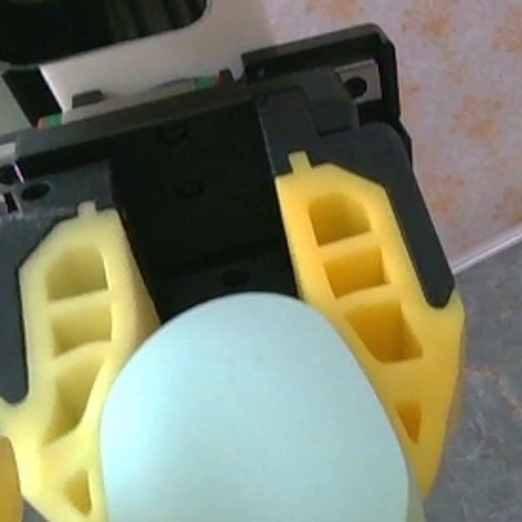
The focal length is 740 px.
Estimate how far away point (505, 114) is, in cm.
75.8
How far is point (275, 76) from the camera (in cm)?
16.9
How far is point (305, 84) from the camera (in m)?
0.155
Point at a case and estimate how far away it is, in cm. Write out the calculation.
Position in the image: (252, 483)
Edges: (103, 473), (411, 473)
Size in pixels = 411 − 103 = 308 px
Real size ≈ 4.1 cm
Distance from the camera = focal length × real size / size in pixels = 740 × 4.1 / 308 = 9.9 cm
